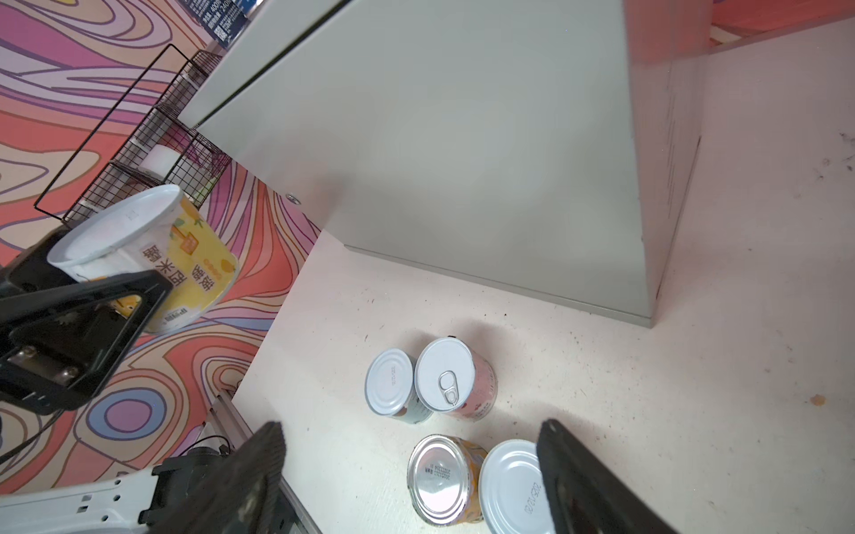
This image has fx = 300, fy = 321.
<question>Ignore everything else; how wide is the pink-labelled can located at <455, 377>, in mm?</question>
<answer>94</answer>
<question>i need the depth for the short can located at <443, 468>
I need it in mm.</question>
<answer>268</answer>
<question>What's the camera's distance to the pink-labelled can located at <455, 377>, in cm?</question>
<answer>31.6</answer>
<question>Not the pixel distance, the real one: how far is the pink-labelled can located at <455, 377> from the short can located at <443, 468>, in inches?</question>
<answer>3.1</answer>
